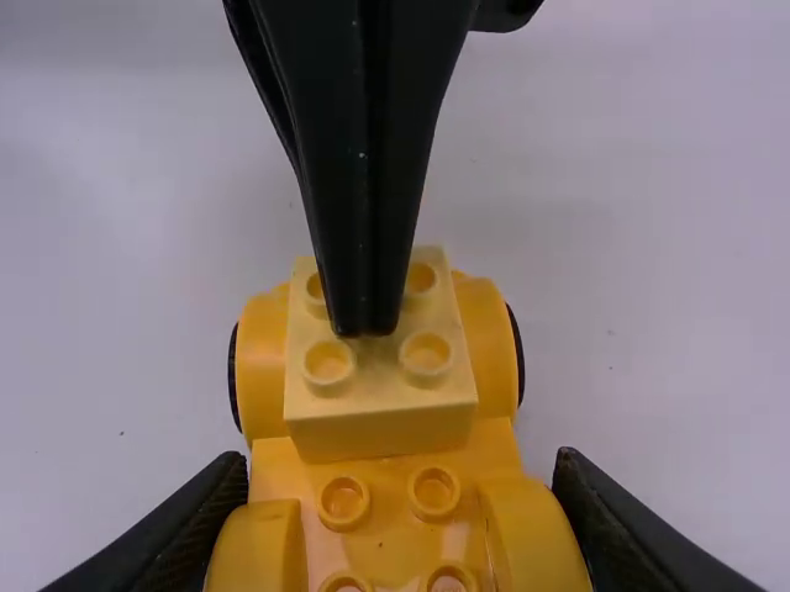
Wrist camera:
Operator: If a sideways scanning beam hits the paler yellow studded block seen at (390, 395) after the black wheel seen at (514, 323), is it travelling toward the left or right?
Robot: left
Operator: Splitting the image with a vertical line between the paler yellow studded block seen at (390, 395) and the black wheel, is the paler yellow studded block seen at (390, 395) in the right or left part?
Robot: left
